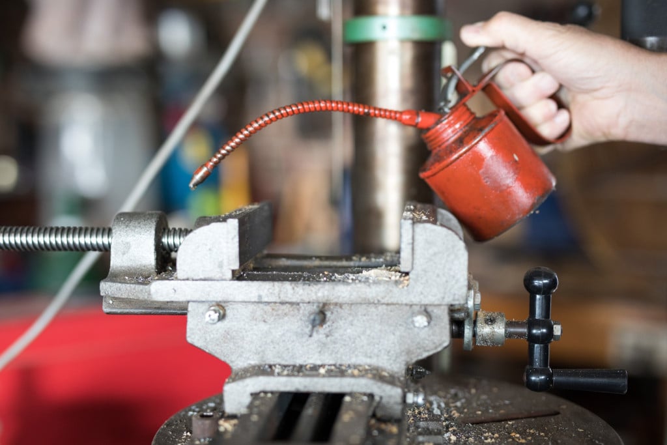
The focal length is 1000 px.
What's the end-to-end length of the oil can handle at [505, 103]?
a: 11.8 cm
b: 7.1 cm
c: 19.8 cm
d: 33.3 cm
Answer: a: 11.8 cm
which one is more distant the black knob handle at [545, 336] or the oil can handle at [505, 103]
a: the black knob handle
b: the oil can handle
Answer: b: the oil can handle
